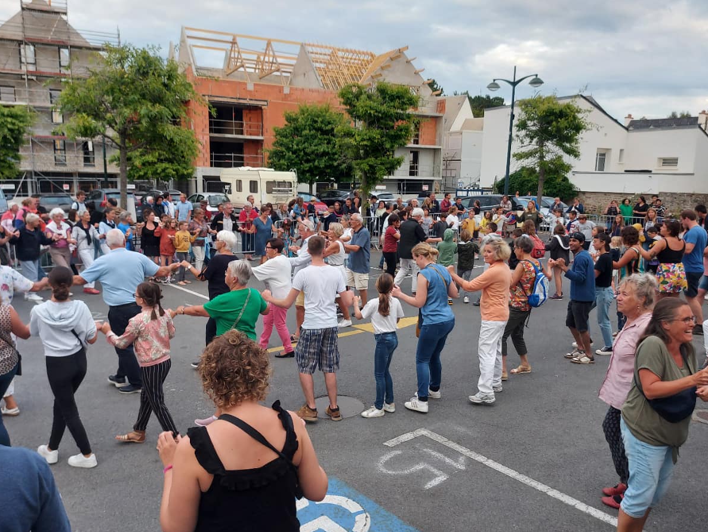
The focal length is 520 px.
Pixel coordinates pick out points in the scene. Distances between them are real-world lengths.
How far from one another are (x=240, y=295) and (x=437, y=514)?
267 centimetres

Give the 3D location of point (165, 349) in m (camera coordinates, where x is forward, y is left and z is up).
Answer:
(4.93, 1.77, -0.79)

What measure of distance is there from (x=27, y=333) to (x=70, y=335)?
0.36 meters

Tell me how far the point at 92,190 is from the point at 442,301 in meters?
25.4

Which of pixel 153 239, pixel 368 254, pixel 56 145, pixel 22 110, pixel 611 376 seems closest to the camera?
pixel 611 376

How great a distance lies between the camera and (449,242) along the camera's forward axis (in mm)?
10485

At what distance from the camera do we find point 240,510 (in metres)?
2.07

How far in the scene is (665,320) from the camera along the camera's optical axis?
3269 mm

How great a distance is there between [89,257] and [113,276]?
6199 mm

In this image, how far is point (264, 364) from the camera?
237 centimetres

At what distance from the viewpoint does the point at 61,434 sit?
481cm

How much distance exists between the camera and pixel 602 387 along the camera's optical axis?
13.6ft

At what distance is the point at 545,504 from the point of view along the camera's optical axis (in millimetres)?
4253

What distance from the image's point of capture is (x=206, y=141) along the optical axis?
38.5m

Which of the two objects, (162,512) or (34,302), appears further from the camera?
(34,302)

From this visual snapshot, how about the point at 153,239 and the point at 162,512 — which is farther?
the point at 153,239

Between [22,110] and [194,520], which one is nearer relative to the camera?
[194,520]

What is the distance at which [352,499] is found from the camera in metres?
4.33

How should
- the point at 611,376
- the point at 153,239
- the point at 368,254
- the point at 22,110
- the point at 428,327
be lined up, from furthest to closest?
the point at 22,110, the point at 153,239, the point at 368,254, the point at 428,327, the point at 611,376

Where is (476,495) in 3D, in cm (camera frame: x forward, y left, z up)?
(438, -103, -193)

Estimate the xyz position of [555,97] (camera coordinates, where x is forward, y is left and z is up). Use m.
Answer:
(26.59, -10.28, 8.60)

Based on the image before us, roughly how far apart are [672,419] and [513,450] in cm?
212

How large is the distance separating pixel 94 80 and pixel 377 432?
19274 millimetres
